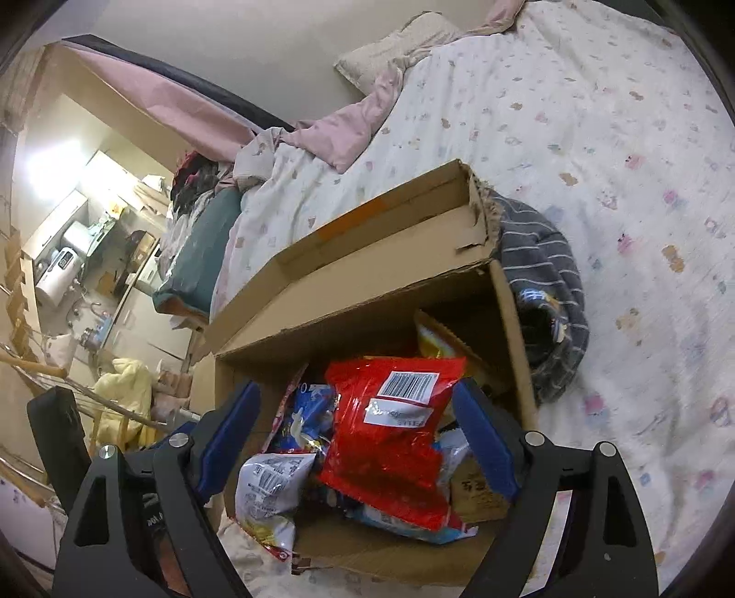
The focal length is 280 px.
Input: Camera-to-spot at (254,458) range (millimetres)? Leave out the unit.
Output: 211
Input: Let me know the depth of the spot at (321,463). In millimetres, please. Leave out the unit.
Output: 202
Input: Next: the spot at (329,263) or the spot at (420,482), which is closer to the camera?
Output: spot at (420,482)
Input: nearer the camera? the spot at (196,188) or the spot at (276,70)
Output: spot at (196,188)
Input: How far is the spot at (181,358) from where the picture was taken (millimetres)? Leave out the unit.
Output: 2232
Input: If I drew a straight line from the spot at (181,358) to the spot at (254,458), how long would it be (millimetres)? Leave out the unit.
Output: 2558
